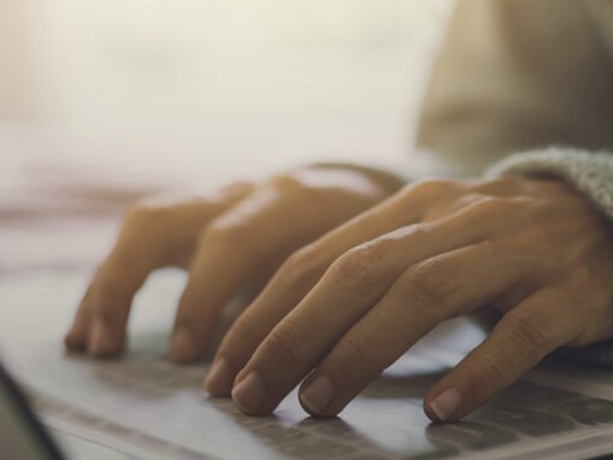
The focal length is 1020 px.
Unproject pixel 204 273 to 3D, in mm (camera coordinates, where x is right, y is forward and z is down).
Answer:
(-50, 506, 22)

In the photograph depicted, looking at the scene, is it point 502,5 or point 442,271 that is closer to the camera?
point 442,271

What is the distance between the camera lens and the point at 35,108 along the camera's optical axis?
10.2 ft

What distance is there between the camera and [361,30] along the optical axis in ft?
9.49

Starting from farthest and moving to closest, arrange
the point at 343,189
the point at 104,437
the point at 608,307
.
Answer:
the point at 343,189, the point at 608,307, the point at 104,437

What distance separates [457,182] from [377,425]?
165 mm

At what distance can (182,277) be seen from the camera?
770 millimetres

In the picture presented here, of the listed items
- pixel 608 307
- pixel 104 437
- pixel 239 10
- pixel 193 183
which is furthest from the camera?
pixel 239 10

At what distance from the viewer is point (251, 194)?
58 centimetres

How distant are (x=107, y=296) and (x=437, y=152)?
385mm

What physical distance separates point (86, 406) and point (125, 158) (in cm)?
114

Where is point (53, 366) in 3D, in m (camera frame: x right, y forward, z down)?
(-0.12, 0.49, 0.07)

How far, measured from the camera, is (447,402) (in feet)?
1.16

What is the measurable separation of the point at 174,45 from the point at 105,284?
257 centimetres

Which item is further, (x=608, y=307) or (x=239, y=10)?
(x=239, y=10)

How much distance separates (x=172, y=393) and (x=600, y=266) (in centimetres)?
19

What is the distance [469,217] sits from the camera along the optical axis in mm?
430

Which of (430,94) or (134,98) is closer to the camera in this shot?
(430,94)

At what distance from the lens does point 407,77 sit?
2.78 metres

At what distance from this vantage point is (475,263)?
0.40 meters

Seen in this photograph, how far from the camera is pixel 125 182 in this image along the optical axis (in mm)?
1241

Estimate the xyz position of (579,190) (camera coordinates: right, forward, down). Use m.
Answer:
(0.13, 0.48, -0.02)

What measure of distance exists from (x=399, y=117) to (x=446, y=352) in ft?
7.26
